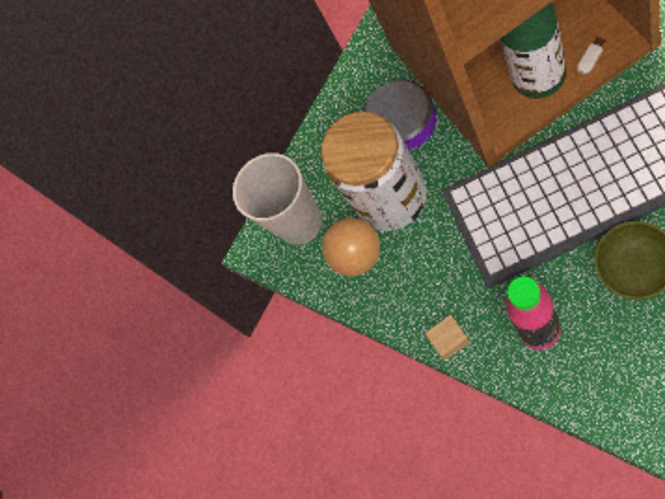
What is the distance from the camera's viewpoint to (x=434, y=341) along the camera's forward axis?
1.103 m

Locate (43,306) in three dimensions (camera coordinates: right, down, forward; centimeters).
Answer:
(-66.0, 12.9, 235.4)

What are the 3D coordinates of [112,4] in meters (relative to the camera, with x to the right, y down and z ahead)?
(-0.310, -0.345, 1.417)

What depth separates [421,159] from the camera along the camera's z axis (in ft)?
3.944

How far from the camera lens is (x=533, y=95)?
116.4 centimetres

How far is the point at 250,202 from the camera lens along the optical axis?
116.2 centimetres

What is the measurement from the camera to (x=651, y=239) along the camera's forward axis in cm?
107.6

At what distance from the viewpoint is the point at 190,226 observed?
1810mm

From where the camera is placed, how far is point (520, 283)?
3.189 feet

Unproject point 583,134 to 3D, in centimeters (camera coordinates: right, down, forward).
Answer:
(28.6, -13.0, 113.3)

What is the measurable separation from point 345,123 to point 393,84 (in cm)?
15.5

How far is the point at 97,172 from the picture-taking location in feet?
5.037

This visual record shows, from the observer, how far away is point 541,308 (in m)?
0.984
